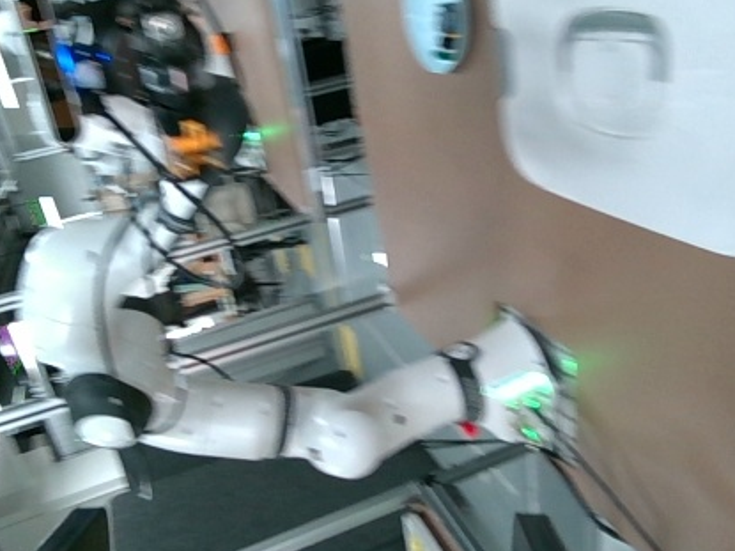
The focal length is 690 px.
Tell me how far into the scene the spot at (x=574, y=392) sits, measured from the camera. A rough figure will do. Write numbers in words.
one hundred two centimetres

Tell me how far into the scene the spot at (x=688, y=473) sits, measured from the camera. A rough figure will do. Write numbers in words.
eighty-two centimetres

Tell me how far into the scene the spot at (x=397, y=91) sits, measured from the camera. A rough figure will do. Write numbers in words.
one hundred thirty-one centimetres

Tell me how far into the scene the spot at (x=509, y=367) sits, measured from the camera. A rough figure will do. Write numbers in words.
one hundred seven centimetres

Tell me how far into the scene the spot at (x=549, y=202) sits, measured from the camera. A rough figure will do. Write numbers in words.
ninety-four centimetres

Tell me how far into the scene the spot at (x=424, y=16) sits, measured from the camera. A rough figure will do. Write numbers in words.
one hundred nine centimetres

